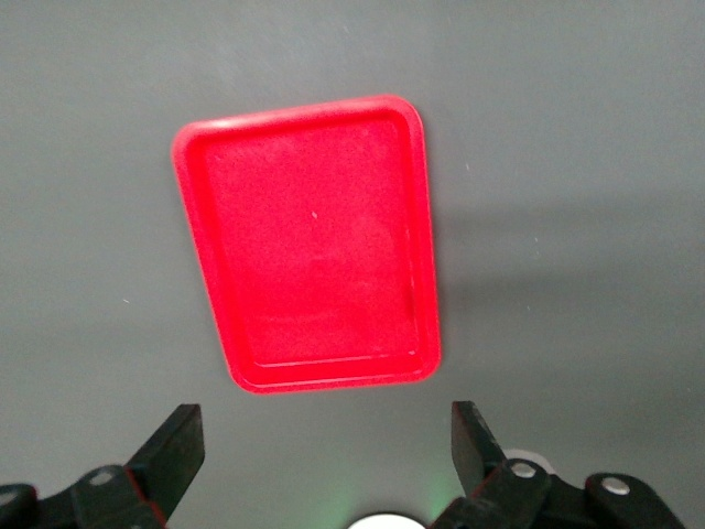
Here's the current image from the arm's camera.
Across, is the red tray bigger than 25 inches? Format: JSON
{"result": false}
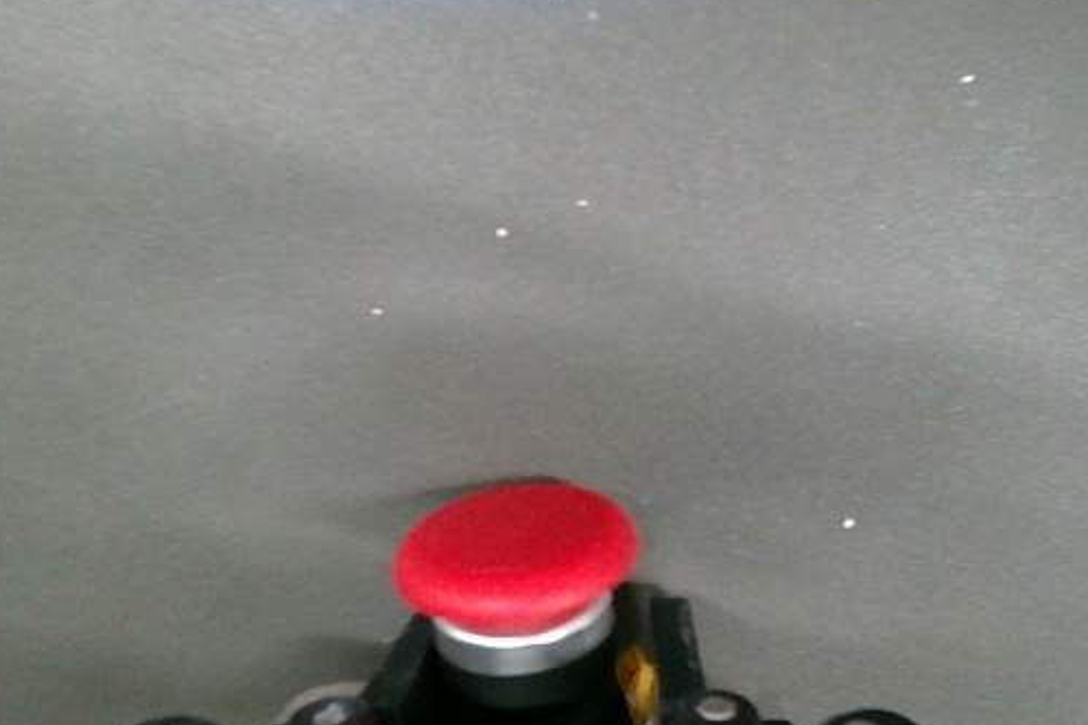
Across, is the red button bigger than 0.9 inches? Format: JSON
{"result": true}
